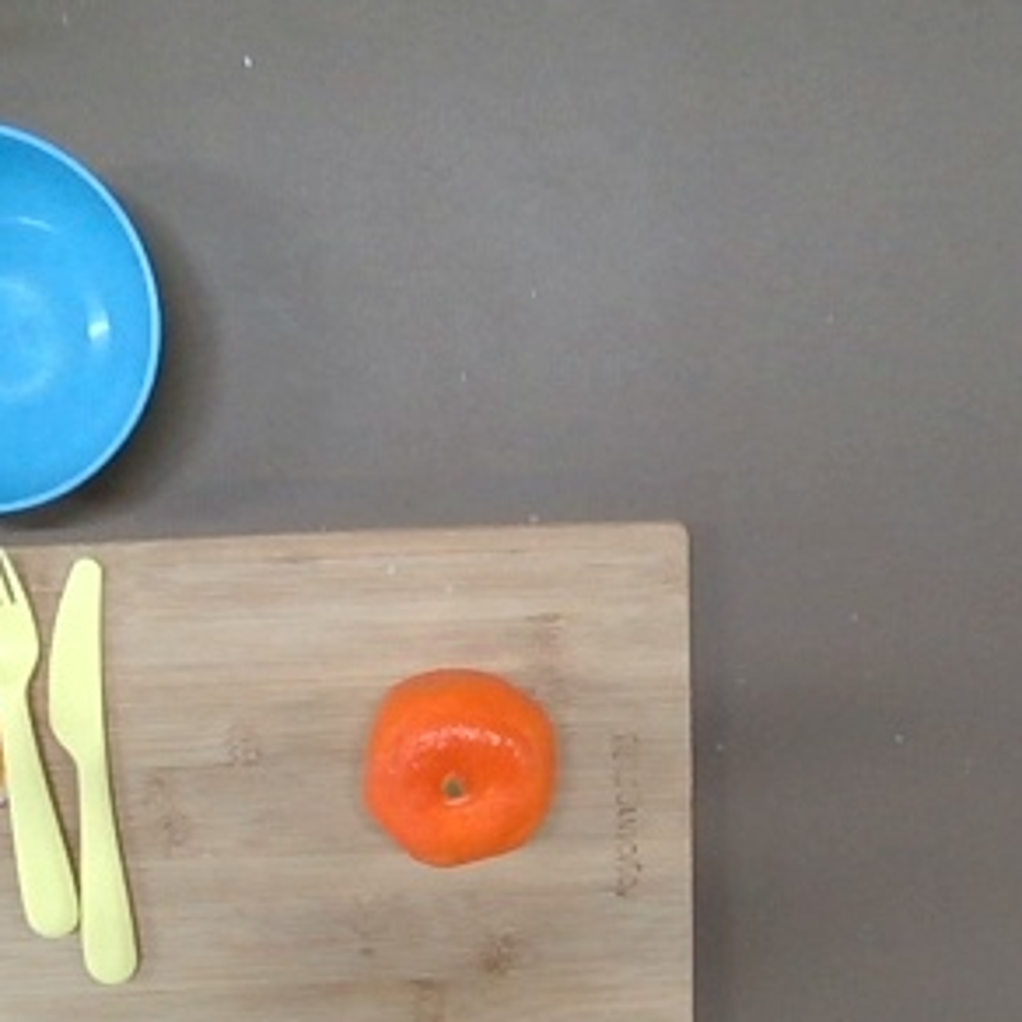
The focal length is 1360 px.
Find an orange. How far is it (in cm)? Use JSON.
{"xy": [460, 757], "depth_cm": 48.7}
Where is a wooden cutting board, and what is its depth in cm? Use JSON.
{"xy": [320, 967], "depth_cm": 56.2}
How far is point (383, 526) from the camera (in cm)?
54.3
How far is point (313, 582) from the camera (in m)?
0.533
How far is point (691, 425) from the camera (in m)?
0.537
